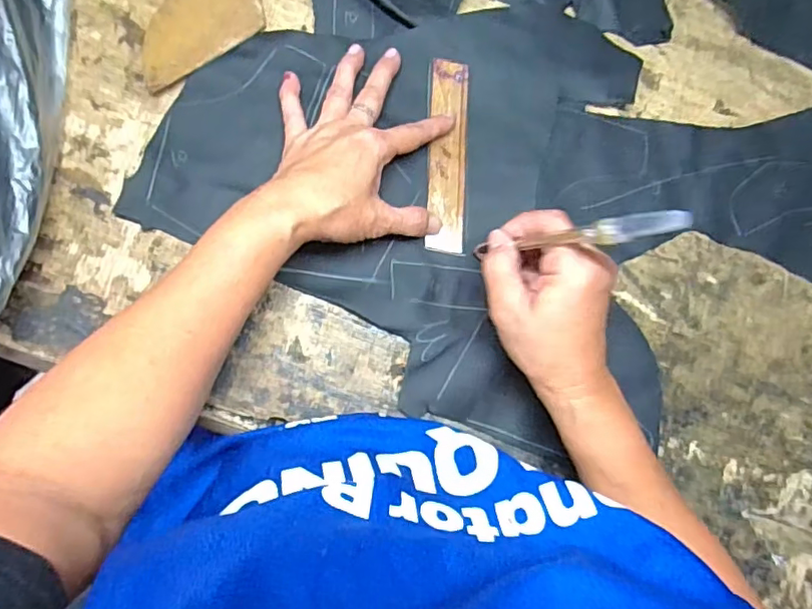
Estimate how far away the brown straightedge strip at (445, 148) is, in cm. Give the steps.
Edges: (450, 60), (443, 252)
True size across the view ~ 13.3 cm
Size in the image = sqrt((450 - 443)**2 + (252 - 60)**2) = 192 px
Focal length ~ 570 px
Distance from the camera = focal length * true size / size in the image = 570 * 13.3 / 192 = 39.5 cm
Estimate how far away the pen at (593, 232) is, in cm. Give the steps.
Edges: (517, 247), (692, 218)
True size across the view ~ 9.7 cm
Size in the image = sqrt((692 - 517)**2 + (247 - 218)**2) = 177 px
Distance from the camera = focal length * true size / size in the image = 570 * 9.7 / 177 = 31.2 cm
